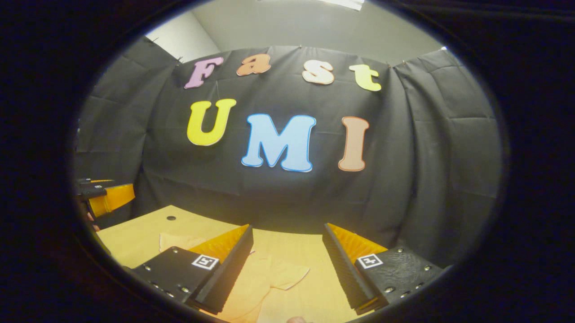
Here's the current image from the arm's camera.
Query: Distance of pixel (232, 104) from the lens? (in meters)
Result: I'd estimate 0.703 m.
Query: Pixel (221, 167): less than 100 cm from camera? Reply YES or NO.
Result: YES
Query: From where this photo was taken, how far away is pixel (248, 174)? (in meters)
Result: Roughly 0.690 m.
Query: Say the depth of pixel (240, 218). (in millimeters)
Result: Its depth is about 683 mm.
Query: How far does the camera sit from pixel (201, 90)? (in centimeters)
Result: Pixel (201, 90) sits about 72.1 cm away.
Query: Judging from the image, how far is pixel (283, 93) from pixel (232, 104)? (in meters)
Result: That's roughly 0.294 m.
